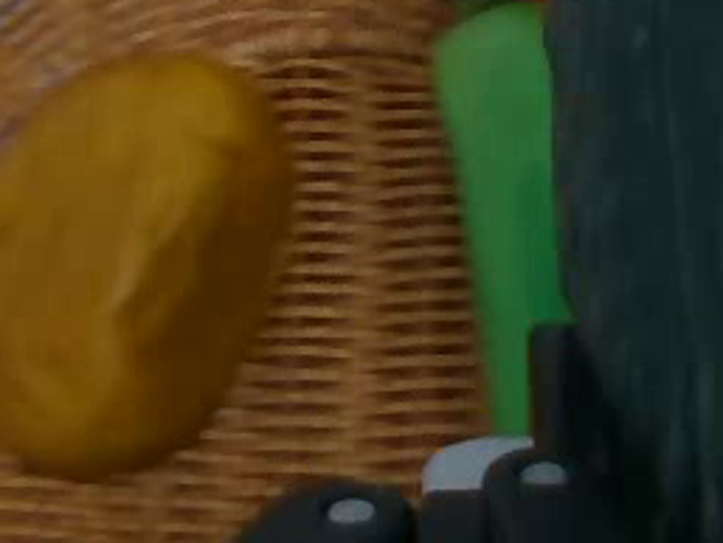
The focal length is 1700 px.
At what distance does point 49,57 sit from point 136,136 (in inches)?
2.14

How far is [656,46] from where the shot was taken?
0.520 feet

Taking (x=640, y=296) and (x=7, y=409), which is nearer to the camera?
(x=640, y=296)

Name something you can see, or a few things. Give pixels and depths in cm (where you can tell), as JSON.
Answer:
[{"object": "brown potato", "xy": [116, 263], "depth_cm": 35.7}, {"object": "slim green chilli", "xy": [499, 187]}, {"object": "cucumber", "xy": [715, 91], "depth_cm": 15.6}]

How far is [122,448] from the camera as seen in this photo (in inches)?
14.31

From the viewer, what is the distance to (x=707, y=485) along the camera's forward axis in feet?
0.492

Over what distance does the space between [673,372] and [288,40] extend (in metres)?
0.263

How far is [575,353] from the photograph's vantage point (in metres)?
0.166

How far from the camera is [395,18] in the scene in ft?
1.306

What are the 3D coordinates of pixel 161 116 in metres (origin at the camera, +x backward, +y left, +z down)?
(-0.366, 0.043, -0.033)

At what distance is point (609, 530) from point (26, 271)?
0.255m

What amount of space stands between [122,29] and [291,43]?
0.041 m

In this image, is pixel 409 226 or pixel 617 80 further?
pixel 409 226

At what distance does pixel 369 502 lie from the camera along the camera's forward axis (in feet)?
0.474

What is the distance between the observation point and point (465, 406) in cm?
36.1

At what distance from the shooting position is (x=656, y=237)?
156mm

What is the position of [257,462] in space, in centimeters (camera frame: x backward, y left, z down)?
(-37.1, 2.2, 4.1)
